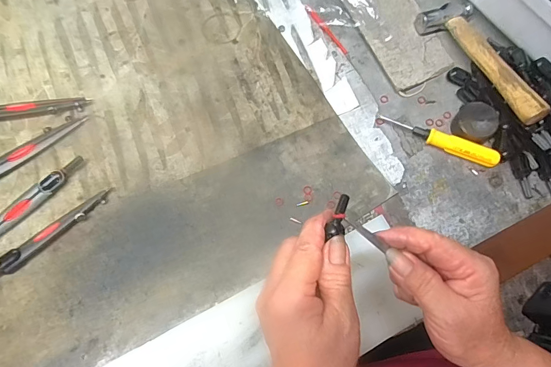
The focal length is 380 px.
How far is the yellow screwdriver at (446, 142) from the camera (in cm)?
36.2
